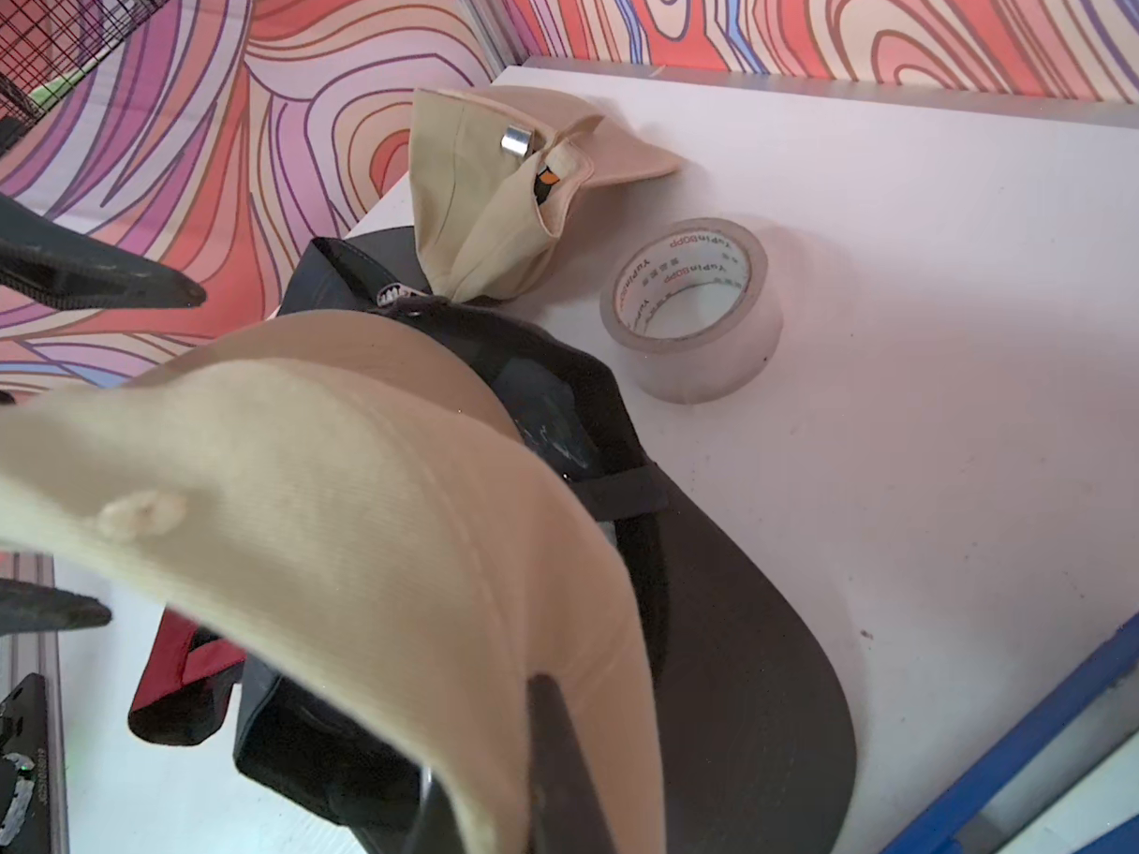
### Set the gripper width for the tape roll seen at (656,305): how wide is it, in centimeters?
About 8.9 cm

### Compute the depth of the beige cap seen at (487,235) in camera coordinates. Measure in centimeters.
About 42.5 cm

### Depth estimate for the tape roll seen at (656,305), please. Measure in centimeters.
About 42.5 cm

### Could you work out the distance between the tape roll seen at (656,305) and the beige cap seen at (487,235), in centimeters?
About 12.2 cm

